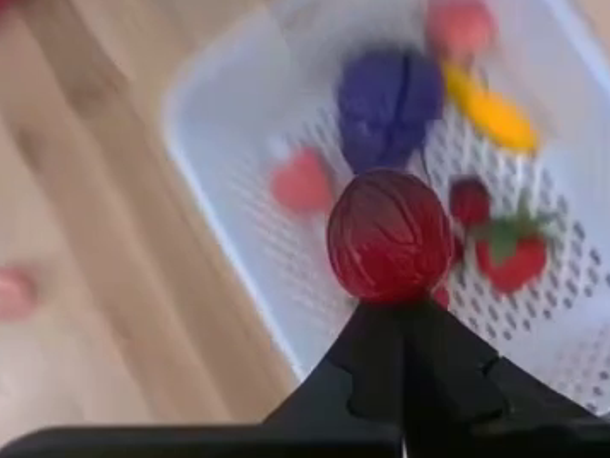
> 50 mm wide hole, the small dark red toy fruit near 390,233 pass or not
Yes or no?
Yes
> Identify whichever of the red berry near 469,197 and the small dark red toy fruit near 390,233 lies farther from the camera.
The red berry
> What distance separates the red berry near 469,197 from the small dark red toy fruit near 390,233? In millimetres, please. No need to be exact.
179 mm
